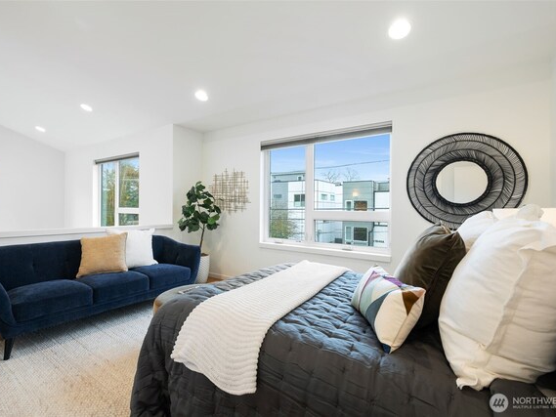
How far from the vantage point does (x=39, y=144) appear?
216 inches

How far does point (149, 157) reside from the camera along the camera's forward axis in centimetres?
442

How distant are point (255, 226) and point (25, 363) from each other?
2.68 metres

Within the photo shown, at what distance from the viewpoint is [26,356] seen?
6.52 feet

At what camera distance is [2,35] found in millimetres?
2681

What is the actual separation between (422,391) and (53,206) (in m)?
7.12

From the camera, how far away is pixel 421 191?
9.28 feet

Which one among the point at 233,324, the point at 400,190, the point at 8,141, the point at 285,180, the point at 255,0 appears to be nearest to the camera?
the point at 233,324

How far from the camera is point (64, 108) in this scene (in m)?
4.03

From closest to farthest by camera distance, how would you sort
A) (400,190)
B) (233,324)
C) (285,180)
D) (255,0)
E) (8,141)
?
(233,324) < (255,0) < (400,190) < (285,180) < (8,141)

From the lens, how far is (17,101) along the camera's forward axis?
3944 millimetres

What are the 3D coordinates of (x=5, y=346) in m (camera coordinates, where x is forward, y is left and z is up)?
(1.94, 1.97, -1.00)

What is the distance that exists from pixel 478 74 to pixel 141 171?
4554 mm

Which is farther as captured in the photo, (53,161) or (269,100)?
(53,161)

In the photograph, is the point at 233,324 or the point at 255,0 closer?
the point at 233,324

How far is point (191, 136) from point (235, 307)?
3.67 metres

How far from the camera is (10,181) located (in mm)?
5091

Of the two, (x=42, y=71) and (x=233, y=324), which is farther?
(x=42, y=71)

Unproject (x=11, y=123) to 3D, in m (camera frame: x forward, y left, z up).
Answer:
(4.81, 4.77, 1.52)

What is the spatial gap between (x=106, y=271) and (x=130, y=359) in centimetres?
106

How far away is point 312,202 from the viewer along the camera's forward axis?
12.1 feet

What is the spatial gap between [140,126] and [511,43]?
448 centimetres

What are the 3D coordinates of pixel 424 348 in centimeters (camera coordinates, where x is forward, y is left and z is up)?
(103, -52, -50)
